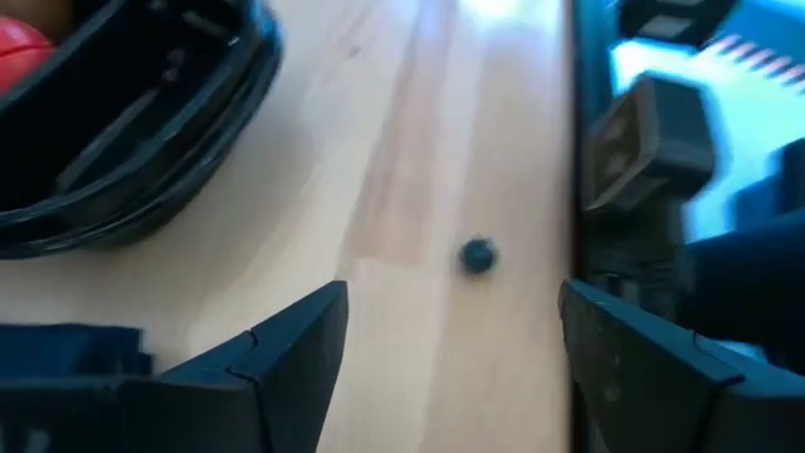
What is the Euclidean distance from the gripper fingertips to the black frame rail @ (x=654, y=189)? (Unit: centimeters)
9.5 cm
